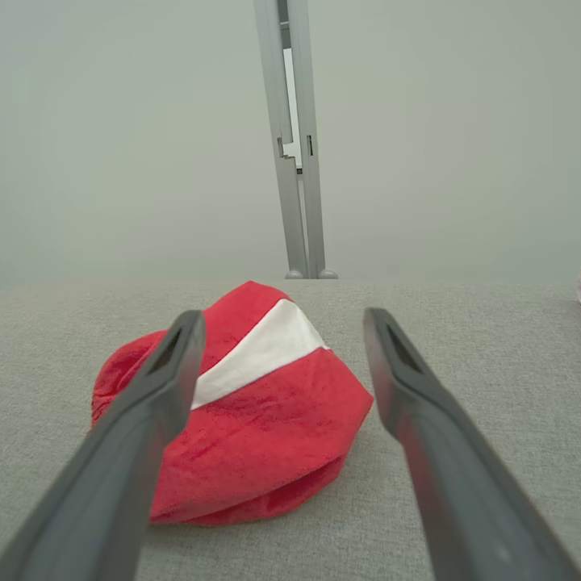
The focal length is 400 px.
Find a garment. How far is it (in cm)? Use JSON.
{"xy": [254, 458], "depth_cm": 19.7}
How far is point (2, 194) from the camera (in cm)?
95.6
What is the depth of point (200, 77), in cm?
71.1
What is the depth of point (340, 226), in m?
0.771
